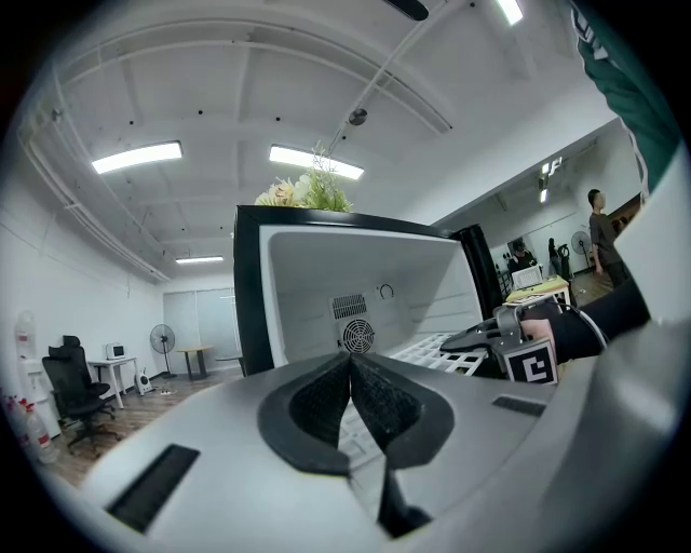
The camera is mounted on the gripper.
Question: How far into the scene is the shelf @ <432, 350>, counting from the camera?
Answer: 260 mm

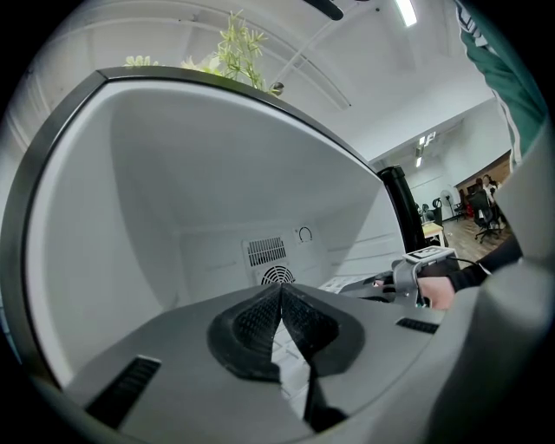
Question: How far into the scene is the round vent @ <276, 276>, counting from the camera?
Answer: 248 mm

